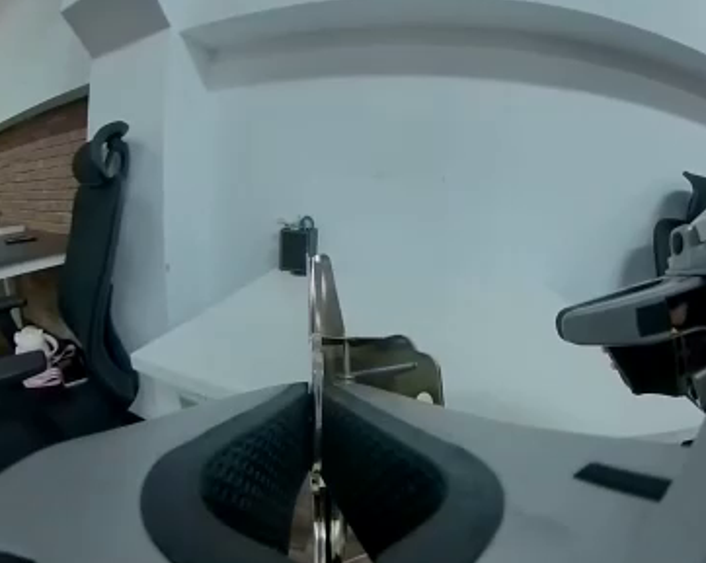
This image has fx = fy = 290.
Let me check the distance from the spot at <560, 82> to the spot at <217, 388>. Give it in centimeters.
=> About 111.0 cm, straight-line.
For this photo, is the spot at <463, 378> or the spot at <250, 6> closer to the camera?
=> the spot at <463, 378>
Is the spot at <318, 34> less than 50 cm away from where the picture was taken?
=> No.
If I'm looking through this camera, how far away is the spot at <217, 388>? Give it in centimeters.
=> Close to 33.7 cm.
Can you tell how far the spot at <531, 248> is from the camera? Give it in centimeters.
=> Depth: 82.4 cm.
Tell me the distance from the viewpoint to the spot at <194, 57>. Give it in centimeters.
=> It's roughly 70.1 cm from the lens.
For this image, determine the depth of the spot at <560, 82>. Give it in centimeters.
=> Depth: 67.4 cm.
How far is the spot at <463, 378> located from the spot at <250, 6>? Give it in centimeters.
=> Estimated: 100.6 cm.
